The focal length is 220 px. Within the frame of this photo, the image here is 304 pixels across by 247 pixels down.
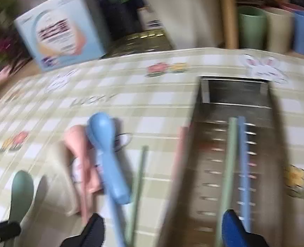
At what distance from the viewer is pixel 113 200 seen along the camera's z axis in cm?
21.5

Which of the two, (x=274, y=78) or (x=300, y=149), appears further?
(x=274, y=78)

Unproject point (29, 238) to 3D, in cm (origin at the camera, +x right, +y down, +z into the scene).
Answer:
(-15.1, 13.0, 20.6)

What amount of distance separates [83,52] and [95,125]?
0.412 metres

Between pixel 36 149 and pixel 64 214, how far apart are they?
6.01 inches

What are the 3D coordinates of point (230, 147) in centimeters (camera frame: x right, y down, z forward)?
(8.9, 2.5, 23.6)

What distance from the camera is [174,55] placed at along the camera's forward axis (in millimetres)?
443

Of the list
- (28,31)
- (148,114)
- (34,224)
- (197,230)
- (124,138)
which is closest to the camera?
(197,230)

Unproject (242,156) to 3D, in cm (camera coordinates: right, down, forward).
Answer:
(10.0, 3.3, 22.2)

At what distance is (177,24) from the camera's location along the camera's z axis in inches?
17.00

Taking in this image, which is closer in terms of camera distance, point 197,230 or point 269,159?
point 197,230

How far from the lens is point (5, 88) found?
2.568 feet

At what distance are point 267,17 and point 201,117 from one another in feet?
1.032

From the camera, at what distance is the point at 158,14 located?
0.436 metres

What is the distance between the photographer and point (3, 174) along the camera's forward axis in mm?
307

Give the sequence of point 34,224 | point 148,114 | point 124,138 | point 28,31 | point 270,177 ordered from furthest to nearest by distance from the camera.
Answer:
1. point 28,31
2. point 148,114
3. point 124,138
4. point 34,224
5. point 270,177

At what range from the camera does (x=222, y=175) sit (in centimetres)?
21.3

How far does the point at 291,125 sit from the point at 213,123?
0.106 metres

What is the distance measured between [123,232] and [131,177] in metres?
0.066

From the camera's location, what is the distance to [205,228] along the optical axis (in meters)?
0.175

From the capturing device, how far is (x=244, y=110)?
0.279m

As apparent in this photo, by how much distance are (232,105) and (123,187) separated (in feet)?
0.607
